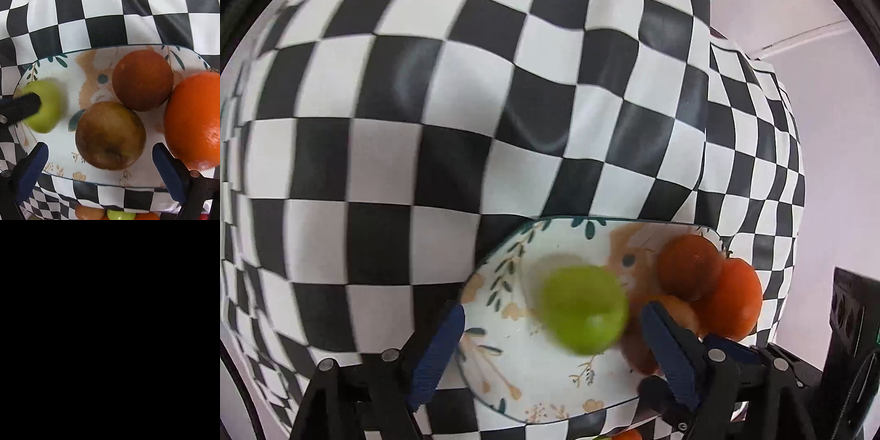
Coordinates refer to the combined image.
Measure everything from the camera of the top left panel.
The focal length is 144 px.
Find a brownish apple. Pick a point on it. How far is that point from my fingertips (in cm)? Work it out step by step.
Where the fingertips would meet: pixel (100, 144), depth ≈ 12.9 cm
Brownish apple: pixel (110, 135), depth ≈ 11.1 cm
Forward = object depth − fingertip depth = 11.1 − 12.9 = -1.8 cm
Right of the fingertips ≈ 0.8 cm
Down from the fingertips ≈ -1.2 cm
Straight-line distance = √(forward² + right² + down²) = √((-1.8)² + 0.8² + (-1.2)²) = 2.3 cm
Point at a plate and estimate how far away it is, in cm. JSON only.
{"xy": [64, 63], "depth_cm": 16.1}
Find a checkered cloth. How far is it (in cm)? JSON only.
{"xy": [101, 5], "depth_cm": 11.2}
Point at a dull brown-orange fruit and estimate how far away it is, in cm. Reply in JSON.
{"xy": [143, 80], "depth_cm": 10.2}
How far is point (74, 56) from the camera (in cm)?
15.3
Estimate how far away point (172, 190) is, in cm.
7.0
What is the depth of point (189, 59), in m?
0.118
